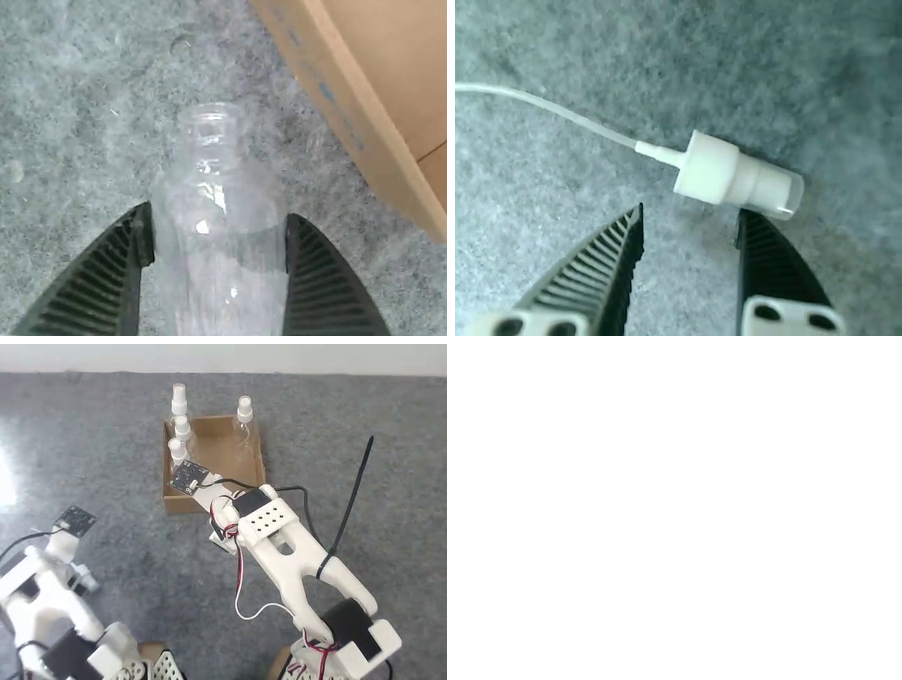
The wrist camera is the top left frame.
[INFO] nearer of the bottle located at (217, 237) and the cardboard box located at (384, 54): the bottle
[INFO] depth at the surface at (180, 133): 0.170 meters
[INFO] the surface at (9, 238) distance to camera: 0.173 meters
